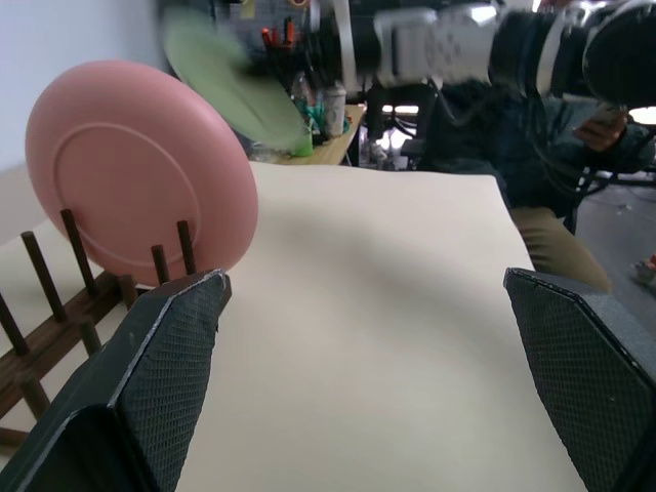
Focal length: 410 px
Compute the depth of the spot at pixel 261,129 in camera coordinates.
Somewhere near 15.5 inches.

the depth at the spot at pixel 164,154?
Somewhere near 10.8 inches.

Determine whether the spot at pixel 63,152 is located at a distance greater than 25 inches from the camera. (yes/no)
no

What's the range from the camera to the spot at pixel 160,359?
That's 2.6 inches.

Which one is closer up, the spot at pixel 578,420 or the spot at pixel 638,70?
Closer: the spot at pixel 578,420

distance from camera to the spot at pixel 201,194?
I'd say 11.4 inches.

